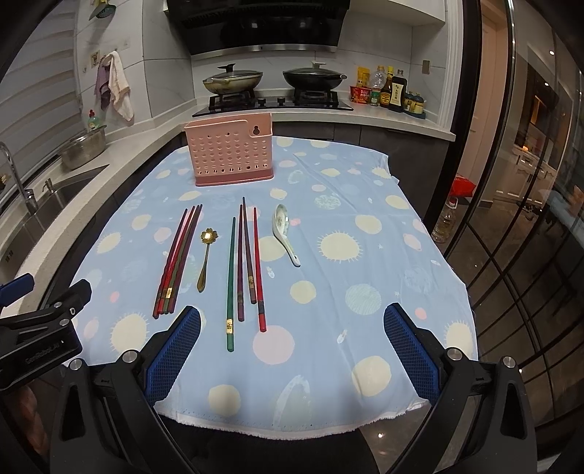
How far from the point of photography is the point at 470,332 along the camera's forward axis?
23.1cm

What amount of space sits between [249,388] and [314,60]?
1.564 m

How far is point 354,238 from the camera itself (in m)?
0.360

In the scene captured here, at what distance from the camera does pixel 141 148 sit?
0.583m

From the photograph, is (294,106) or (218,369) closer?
(218,369)

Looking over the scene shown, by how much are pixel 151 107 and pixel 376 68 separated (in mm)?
1345

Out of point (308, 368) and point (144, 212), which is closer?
point (308, 368)

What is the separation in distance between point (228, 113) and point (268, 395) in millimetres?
1030

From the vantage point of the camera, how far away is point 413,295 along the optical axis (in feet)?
0.916

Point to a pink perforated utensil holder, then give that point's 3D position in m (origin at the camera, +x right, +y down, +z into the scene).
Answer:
(230,152), at (-0.134, -0.197, 0.440)

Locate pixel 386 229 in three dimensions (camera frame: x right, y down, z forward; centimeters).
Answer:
(16.6, -2.8, 37.9)

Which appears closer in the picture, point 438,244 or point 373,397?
point 373,397

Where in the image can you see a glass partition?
(529, 201)

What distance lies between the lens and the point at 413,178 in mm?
1035

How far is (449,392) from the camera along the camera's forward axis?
46mm

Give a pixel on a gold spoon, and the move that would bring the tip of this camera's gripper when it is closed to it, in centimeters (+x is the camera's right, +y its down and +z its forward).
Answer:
(205, 257), offset (-13.4, -1.7, 19.7)

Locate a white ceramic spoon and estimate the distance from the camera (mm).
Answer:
(282,231), 365 mm

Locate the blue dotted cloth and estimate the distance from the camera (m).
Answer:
(365, 255), 0.332 m

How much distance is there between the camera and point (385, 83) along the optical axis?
39.82 inches

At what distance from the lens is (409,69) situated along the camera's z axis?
103.2cm

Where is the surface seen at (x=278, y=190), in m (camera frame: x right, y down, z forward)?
(-0.031, -0.112, 0.458)

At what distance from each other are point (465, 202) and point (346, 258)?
7.435ft
